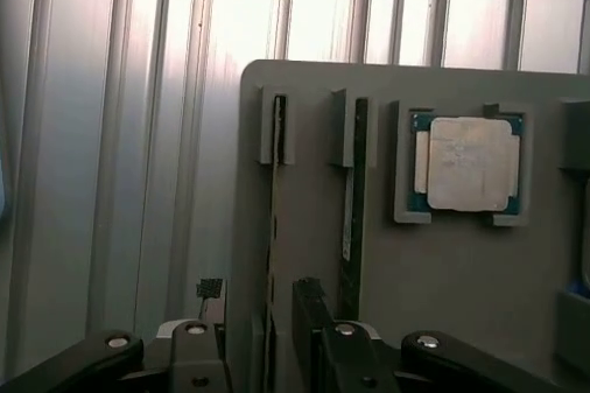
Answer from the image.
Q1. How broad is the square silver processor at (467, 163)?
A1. A grasp on the square silver processor at (467, 163) requires a jaw opening of about 3.9 cm.

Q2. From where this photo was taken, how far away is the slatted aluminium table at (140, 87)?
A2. The estimated depth of the slatted aluminium table at (140, 87) from the camera is 22.9 cm.

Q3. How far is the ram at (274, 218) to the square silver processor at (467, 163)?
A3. The distance separating the ram at (274, 218) and the square silver processor at (467, 163) is roughly 9.3 cm.

